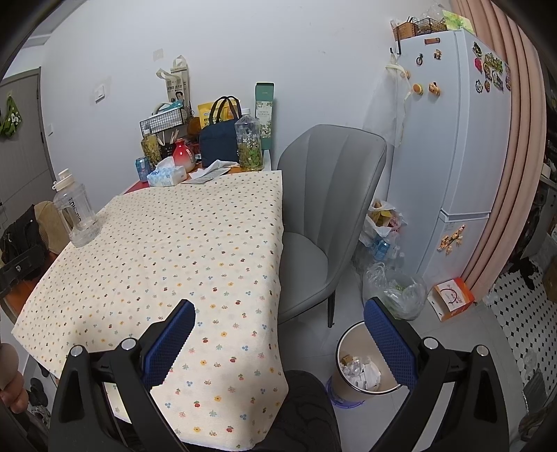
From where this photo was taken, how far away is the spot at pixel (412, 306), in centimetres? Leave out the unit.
83.3
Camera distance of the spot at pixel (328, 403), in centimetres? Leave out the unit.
33.3
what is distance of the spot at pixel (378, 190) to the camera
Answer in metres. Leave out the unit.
1.216
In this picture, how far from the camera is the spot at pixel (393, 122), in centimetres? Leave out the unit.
94.5
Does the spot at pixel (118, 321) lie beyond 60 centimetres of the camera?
no
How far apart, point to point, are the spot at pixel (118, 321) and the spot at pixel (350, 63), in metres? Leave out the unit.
1.335
